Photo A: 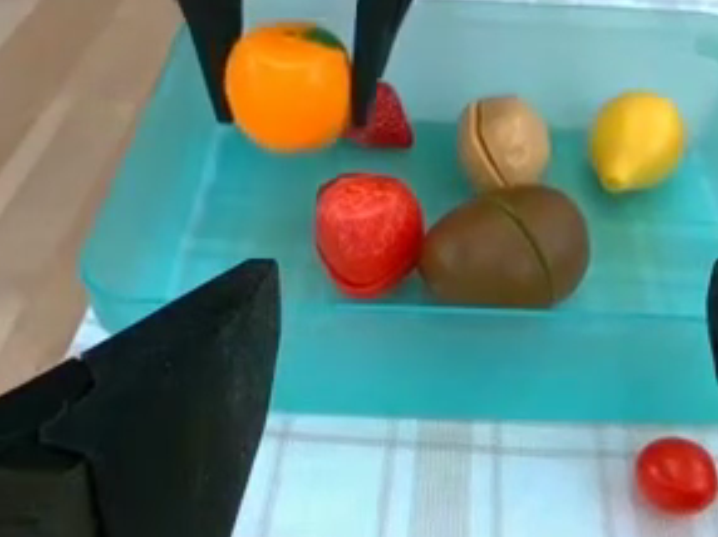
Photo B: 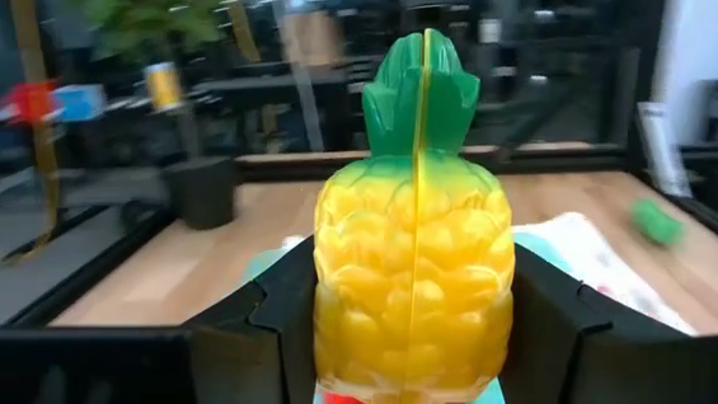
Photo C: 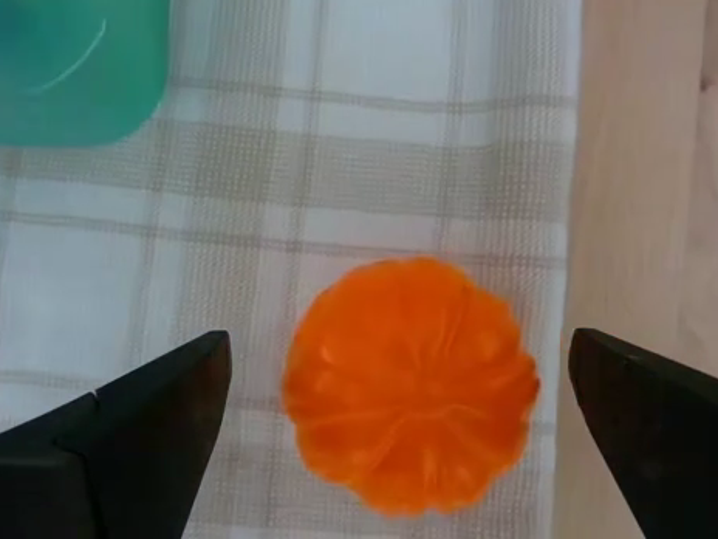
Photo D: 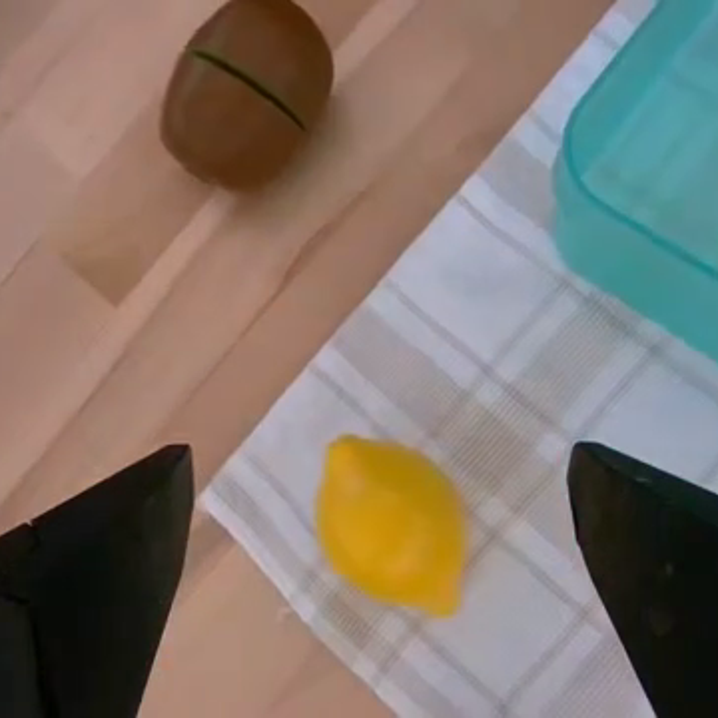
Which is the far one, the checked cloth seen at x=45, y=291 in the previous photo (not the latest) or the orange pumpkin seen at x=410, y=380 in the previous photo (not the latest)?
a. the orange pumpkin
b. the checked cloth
b.
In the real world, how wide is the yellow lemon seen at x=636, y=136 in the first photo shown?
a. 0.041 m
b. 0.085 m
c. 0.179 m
a.
